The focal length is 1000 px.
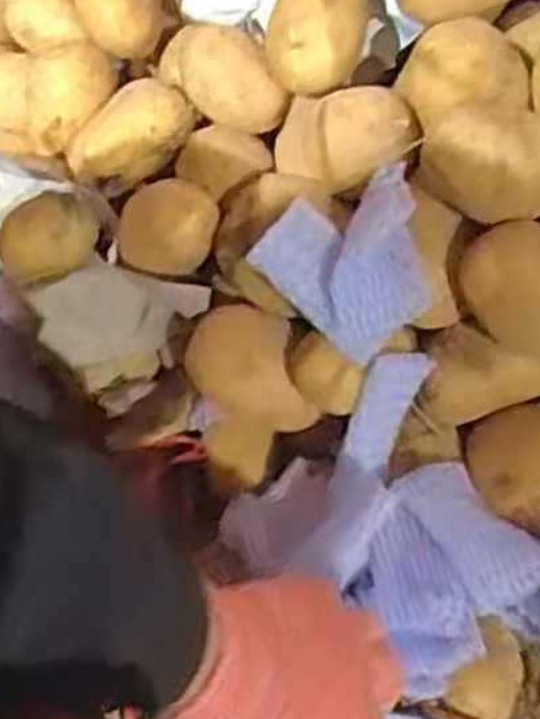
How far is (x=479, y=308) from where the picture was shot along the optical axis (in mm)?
581

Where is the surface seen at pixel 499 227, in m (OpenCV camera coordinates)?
(0.130, -0.075, 0.576)

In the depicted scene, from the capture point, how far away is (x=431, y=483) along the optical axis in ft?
2.017

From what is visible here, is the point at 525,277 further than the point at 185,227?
No

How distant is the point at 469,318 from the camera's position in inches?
23.85

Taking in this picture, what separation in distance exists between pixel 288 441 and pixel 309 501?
0.165 feet

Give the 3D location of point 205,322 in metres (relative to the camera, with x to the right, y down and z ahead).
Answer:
(-0.042, -0.024, 0.642)

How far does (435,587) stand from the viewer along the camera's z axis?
1.915 ft

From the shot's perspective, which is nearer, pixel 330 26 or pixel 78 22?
pixel 330 26

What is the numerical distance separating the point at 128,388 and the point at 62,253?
4.10 inches

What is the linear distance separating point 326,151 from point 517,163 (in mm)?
115

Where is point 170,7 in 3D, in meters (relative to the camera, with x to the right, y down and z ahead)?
(-0.073, -0.256, 0.724)

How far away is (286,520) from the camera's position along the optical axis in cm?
61.6

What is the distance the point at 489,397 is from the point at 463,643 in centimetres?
15.2

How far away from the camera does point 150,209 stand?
2.145 ft

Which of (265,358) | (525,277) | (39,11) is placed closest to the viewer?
(525,277)

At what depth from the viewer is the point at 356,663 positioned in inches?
18.81

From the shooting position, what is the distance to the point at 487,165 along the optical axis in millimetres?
547

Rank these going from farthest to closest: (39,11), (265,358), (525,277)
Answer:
(39,11) > (265,358) > (525,277)

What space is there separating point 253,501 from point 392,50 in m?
0.310

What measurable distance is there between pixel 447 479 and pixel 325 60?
0.263 metres

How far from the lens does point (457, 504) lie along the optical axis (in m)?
0.608

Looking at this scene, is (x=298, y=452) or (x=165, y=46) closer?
(x=298, y=452)
